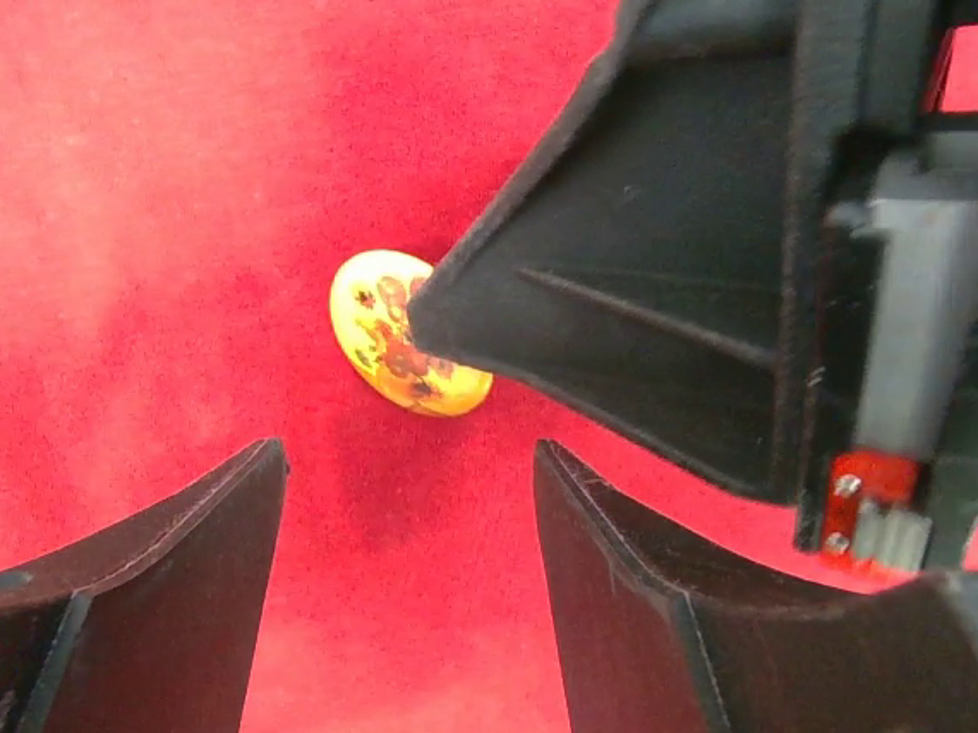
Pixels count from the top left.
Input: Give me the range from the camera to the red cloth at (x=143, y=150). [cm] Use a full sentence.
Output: The distance from the camera to the red cloth is 16 cm.
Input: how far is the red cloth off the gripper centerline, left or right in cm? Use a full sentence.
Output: The off-center distance of the red cloth from the gripper centerline is 6 cm to the left.
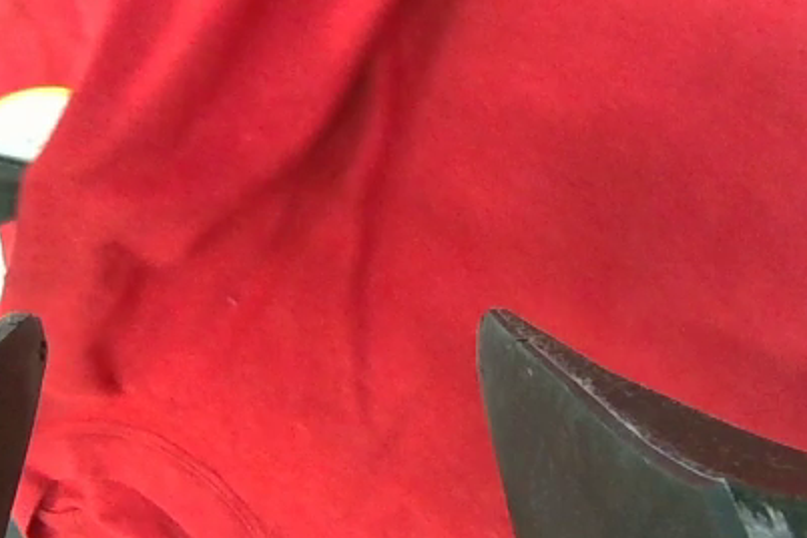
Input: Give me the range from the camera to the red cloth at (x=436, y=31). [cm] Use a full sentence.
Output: The distance from the camera to the red cloth is 23 cm.
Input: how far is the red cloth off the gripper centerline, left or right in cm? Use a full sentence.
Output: The off-center distance of the red cloth from the gripper centerline is 5 cm to the right.
